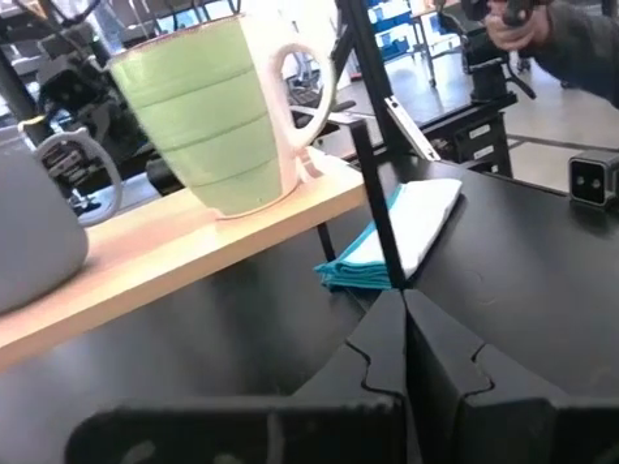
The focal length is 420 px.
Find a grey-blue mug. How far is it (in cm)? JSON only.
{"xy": [3, 222], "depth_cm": 22.5}
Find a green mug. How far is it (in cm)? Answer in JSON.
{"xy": [211, 119], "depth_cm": 22.3}
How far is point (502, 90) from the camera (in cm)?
84.4
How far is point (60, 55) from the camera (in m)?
0.465
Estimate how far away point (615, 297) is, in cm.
30.7
